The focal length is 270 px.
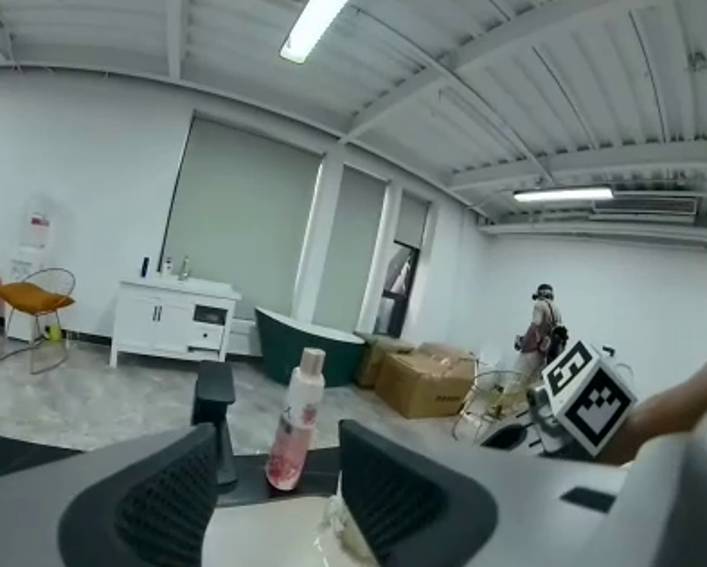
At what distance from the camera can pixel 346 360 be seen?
2705 mm

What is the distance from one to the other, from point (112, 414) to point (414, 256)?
404.2cm

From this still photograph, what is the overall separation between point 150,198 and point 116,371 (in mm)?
1610

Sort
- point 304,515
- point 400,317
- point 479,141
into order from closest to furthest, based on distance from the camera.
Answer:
point 304,515, point 479,141, point 400,317

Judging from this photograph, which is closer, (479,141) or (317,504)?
(317,504)

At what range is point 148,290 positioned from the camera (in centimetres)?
168.4

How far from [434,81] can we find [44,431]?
3348 mm

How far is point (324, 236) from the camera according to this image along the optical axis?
121.37 inches

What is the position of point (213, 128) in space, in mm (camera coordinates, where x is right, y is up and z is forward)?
(-1362, 1661, 2360)

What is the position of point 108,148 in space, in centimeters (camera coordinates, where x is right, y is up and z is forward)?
(-215.6, 133.3, 170.4)

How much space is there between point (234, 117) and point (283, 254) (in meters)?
1.572

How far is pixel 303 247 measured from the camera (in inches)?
121.30

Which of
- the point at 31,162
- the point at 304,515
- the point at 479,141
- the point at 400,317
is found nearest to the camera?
the point at 304,515

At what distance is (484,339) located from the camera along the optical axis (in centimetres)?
450.2

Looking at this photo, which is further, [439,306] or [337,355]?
[439,306]

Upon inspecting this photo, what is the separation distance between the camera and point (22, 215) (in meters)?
1.253

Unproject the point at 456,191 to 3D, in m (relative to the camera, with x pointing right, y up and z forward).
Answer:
(1.488, 1.284, 3.880)

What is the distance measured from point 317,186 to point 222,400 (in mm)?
3113

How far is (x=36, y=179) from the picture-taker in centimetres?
130.3

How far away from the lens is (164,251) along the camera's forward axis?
220.3 centimetres

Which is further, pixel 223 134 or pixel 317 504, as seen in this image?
pixel 223 134

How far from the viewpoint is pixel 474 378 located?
8.849 ft

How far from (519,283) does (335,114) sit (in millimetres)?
3599
